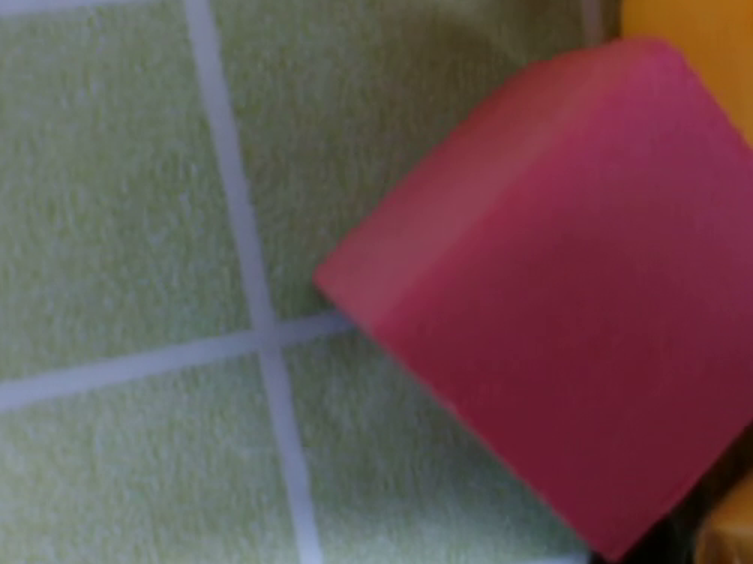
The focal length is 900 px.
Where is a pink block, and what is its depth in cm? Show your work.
Position in the image: (594, 273)
Edge pixels: (464, 421), (736, 134)
Span in pixels = √((736 - 464)² + (421 - 134)²) = 395 px
True span ≈ 3.7 cm
Distance from the camera = focal length · true span / span in pixels = 900 · 3.7 / 395 = 8.4 cm
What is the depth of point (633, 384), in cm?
8.6
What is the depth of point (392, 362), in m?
0.12
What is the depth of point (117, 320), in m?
0.10
